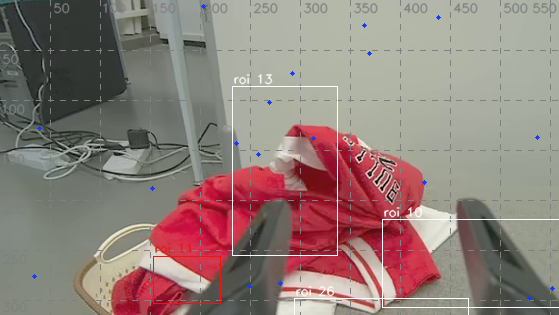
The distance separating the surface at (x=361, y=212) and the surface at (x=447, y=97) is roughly 56.0 cm.
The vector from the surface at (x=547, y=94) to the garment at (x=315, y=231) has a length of 58.6 cm.
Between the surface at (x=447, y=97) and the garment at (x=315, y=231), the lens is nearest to the garment at (x=315, y=231).
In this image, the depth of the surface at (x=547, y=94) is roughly 65.5 cm.
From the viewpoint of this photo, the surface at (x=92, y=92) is 211.4 cm away.
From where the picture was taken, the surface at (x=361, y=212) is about 28.0 cm away.
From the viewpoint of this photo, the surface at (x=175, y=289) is 31.2 cm away.
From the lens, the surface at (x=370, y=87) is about 83.0 cm away.
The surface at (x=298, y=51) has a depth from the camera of 88.2 cm.
